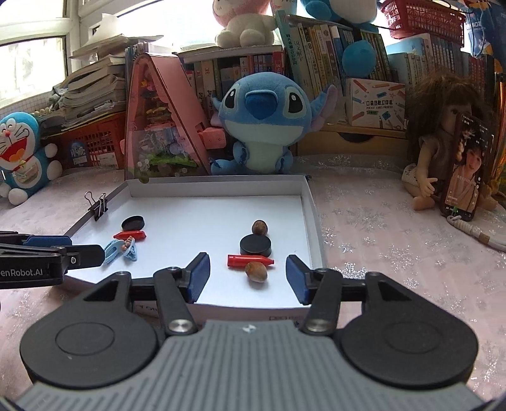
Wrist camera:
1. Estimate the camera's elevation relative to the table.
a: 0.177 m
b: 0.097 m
a: 0.177 m
